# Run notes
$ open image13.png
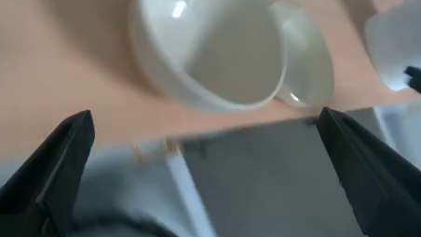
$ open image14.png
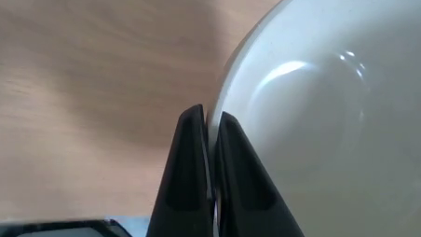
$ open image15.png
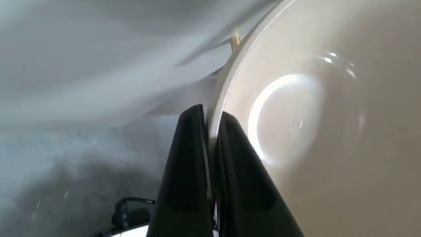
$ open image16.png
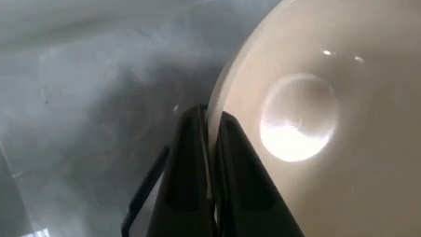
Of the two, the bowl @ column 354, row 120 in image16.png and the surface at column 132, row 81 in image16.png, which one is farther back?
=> the surface at column 132, row 81 in image16.png
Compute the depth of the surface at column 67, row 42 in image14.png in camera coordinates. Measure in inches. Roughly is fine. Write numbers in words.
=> five inches
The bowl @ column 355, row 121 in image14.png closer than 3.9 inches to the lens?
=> no
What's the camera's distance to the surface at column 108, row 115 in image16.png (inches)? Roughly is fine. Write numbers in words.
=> twenty-four inches
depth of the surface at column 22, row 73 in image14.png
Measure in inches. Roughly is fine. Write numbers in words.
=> four inches
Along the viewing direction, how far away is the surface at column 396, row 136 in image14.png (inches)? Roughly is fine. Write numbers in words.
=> seven inches
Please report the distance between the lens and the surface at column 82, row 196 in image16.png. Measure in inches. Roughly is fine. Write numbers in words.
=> twenty-five inches
